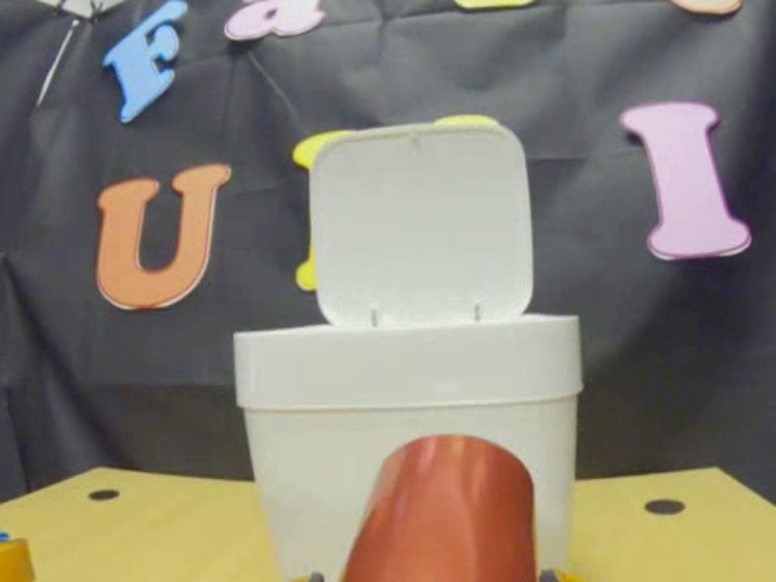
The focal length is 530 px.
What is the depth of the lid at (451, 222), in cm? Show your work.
Physical size ≈ 19.0 cm
Edge pixels: (312, 230), (529, 218)
Size in the image = √((529 − 312)² + (230 − 218)²) = 217 px
Depth = focal length × physical size / size in the image = 530 × 19.0 / 217 = 46.4 cm
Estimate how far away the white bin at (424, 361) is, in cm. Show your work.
Physical size ≈ 18.2 cm
Edge pixels: (234, 371), (577, 336)
Size in the image = √((577 − 234)² + (371 − 336)²) = 345 px
Depth = focal length × physical size / size in the image = 530 × 18.2 / 345 = 28.0 cm
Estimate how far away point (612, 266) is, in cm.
73.1
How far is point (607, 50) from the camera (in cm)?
73.2
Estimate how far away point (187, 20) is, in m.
0.857
